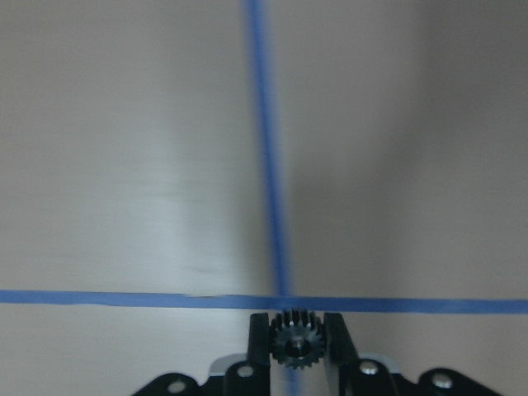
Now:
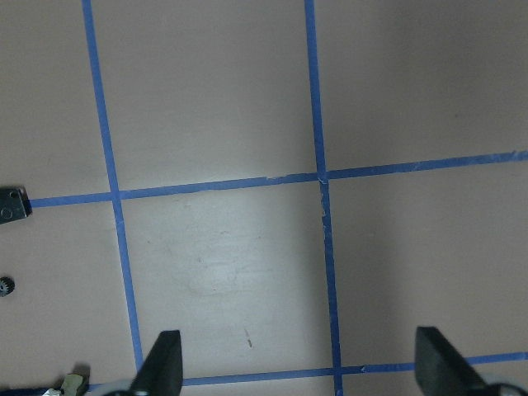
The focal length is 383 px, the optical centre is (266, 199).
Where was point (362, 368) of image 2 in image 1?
out of view
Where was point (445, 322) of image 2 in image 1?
out of view
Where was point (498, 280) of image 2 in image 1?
out of view
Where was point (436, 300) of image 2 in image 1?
out of view
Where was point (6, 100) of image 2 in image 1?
out of view
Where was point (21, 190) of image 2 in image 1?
out of view
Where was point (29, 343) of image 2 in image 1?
out of view
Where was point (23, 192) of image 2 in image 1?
out of view
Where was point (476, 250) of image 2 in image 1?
out of view
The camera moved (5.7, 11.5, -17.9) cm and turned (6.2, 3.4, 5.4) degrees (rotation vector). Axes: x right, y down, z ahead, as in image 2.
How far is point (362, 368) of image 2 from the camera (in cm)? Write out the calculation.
Match in image 1: out of view, so can't triangulate
Depth: about 46.4 cm
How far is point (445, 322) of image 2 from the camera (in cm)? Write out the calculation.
Match in image 1: out of view, so can't triangulate
Depth: about 45.2 cm
